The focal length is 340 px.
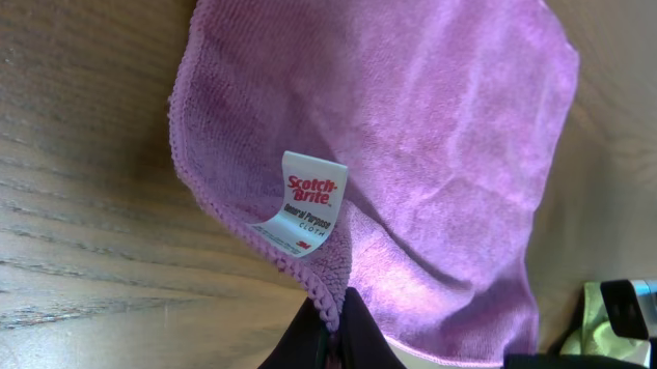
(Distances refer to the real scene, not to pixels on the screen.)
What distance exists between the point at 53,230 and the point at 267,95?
96 millimetres

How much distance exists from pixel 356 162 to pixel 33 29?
14.0 centimetres

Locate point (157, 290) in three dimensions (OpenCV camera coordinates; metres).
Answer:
(-0.070, 0.044, 0.137)

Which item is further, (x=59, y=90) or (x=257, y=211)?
(x=257, y=211)

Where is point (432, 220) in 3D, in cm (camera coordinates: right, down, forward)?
(7.1, 2.5, 23.0)

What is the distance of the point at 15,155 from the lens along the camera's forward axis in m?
0.11

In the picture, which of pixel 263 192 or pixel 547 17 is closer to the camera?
pixel 263 192

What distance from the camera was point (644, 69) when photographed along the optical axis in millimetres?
401

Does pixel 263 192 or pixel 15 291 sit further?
pixel 263 192

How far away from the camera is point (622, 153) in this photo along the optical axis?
16.11 inches

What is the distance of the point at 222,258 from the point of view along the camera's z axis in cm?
15.0

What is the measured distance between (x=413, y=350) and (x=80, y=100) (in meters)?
0.23

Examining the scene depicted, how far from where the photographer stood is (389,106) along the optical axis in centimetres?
19.4

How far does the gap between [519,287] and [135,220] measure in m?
0.31

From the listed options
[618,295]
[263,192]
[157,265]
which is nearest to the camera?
[157,265]

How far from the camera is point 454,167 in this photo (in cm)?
23.4

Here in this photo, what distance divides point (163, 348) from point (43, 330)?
0.04 meters

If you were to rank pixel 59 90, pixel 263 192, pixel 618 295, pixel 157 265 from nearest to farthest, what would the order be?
pixel 59 90
pixel 157 265
pixel 263 192
pixel 618 295

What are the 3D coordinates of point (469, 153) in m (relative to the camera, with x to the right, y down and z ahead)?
(0.102, -0.022, 0.242)

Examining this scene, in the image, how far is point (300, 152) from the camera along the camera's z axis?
169mm

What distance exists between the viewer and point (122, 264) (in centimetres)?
12.9

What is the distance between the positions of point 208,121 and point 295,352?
11.0 centimetres

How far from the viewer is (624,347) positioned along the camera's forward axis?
15.29 inches
